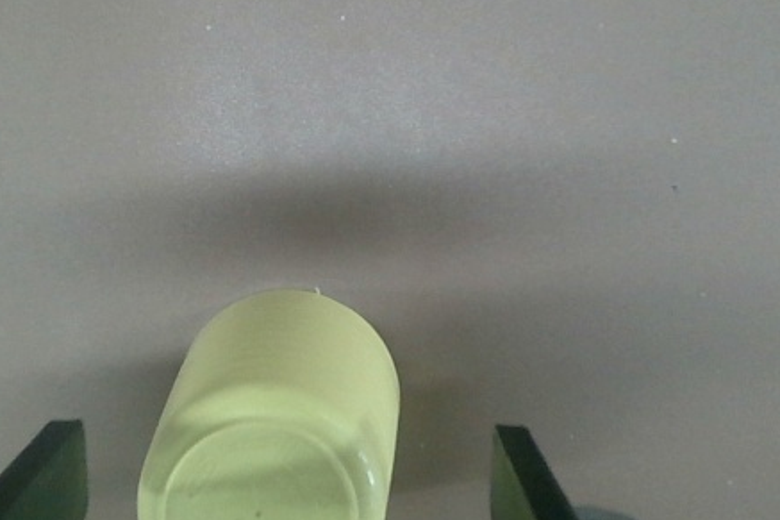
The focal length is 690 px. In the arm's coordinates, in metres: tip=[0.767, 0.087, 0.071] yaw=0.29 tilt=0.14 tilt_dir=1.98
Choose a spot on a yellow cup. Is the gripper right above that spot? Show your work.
Yellow cup: at (268, 469)
Spot straight below the gripper: (296, 442)
Offset right in the picture ≈ -0.006 m
Offset up in the picture ≈ -0.001 m
Picture right, in the arm's axes = (cos(yaw), sin(yaw)) = (cos(0.29), sin(0.29)) = (0.958, 0.286)
Picture up, in the arm's axes = (-sin(yaw), cos(yaw)) = (-0.286, 0.958)
Move = offset right × picture right + offset up × picture up = -0.006 × (0.958, 0.286) + (-0.001) × (-0.286, 0.958) = (-0.005, -0.003) m
New position = tip + move = (0.767, 0.087) + (-0.005, -0.003) = (0.762, 0.084) m
Distance to move = √((-0.005)² + (-0.003)²) = 0.006 m
Lined up (within 0.02 m)? 0.006 < 0.02, so yes
